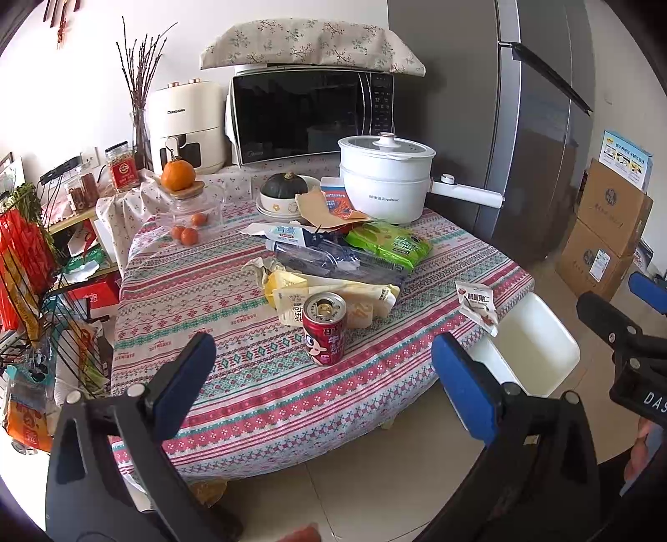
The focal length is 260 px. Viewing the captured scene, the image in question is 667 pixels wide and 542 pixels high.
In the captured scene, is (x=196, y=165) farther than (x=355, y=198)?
Yes

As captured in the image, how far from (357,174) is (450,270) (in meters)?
0.28

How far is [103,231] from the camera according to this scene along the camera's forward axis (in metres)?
0.58

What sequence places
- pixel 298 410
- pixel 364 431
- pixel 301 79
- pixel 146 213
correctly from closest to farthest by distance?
pixel 298 410 → pixel 364 431 → pixel 301 79 → pixel 146 213

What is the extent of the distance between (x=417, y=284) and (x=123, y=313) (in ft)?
1.76

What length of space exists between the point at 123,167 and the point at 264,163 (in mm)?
464

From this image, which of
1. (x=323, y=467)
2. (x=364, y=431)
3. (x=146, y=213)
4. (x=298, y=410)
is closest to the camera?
(x=298, y=410)

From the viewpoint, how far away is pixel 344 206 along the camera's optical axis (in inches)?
22.39

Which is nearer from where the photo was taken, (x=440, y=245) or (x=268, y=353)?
(x=268, y=353)

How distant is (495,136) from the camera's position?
501 millimetres

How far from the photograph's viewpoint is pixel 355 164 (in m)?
0.53

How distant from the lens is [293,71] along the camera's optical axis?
50.5 centimetres

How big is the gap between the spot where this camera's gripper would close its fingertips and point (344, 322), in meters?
0.15

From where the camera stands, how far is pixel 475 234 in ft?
2.24

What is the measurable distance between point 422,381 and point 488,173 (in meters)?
0.59

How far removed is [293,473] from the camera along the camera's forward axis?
1.349ft

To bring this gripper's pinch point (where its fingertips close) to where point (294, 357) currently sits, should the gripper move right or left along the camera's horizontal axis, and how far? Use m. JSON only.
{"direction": "left", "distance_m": 0.037}

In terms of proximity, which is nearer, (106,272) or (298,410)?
(298,410)

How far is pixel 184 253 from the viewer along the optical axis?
0.51 m

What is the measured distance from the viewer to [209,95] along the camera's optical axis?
558 mm

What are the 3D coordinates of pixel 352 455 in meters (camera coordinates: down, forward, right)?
(0.424, 0.441, 0.066)

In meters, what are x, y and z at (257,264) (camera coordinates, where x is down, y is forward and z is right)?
(0.004, 0.399, -0.103)

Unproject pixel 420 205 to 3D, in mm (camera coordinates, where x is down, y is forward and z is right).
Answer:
(-136, 576, 236)

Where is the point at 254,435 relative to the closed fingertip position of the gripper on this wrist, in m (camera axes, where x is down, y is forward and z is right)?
(0.156, 0.098, -0.074)

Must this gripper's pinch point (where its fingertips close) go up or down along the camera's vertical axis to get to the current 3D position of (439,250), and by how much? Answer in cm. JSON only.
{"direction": "up", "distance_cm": 6.0}

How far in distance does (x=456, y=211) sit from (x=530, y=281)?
38.7cm

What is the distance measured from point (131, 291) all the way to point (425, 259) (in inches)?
23.38
